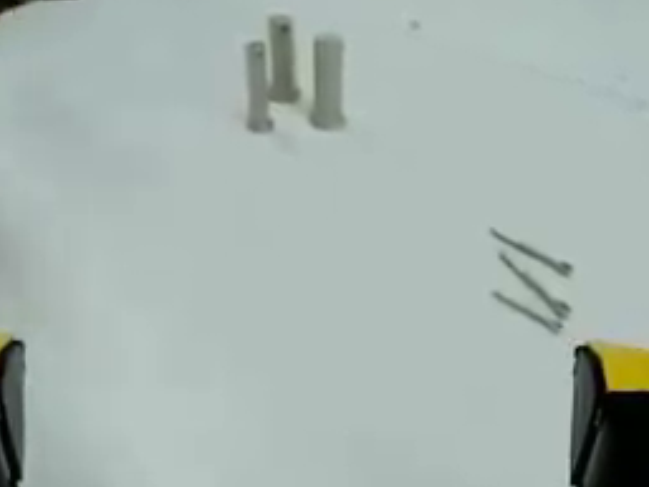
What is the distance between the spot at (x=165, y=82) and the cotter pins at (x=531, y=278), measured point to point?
about 33.3 cm
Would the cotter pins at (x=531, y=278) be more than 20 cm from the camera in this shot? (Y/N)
Y
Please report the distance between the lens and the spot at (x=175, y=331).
about 23.9 cm
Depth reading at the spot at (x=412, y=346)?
about 23.6 cm
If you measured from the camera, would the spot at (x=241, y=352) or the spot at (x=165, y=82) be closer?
the spot at (x=241, y=352)
